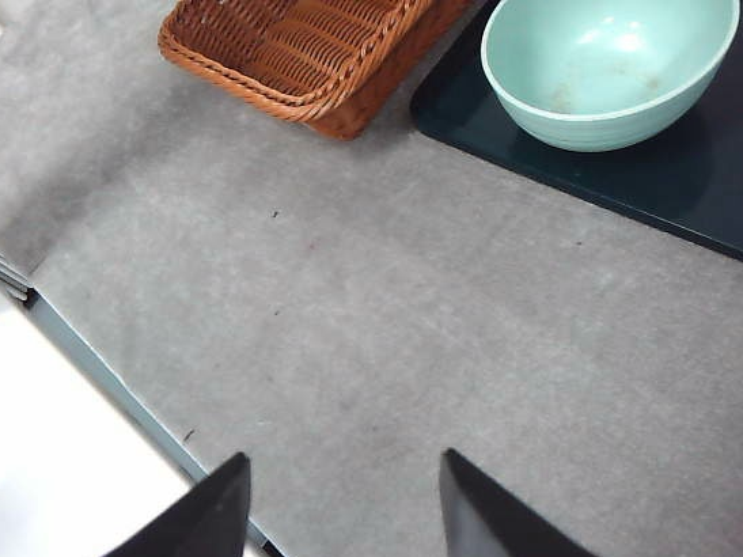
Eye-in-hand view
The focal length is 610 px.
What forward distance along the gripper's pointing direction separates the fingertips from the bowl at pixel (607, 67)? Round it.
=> The bowl at pixel (607, 67): 29 cm.
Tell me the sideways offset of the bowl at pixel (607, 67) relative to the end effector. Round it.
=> Roughly 16 cm right for the bowl at pixel (607, 67).
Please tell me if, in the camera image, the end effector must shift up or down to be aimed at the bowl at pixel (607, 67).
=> The answer is up.
